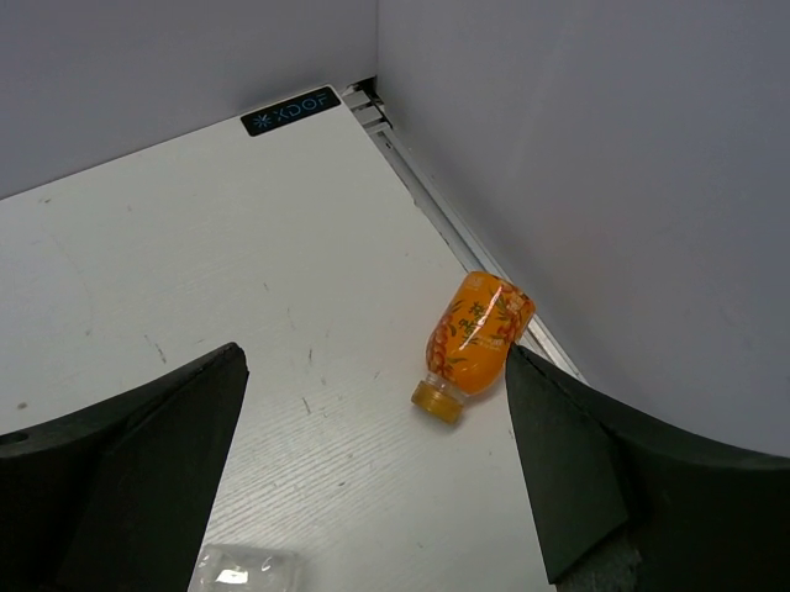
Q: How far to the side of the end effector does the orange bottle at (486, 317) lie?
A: right by 0.075 m
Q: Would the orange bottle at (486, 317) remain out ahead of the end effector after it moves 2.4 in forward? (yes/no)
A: yes
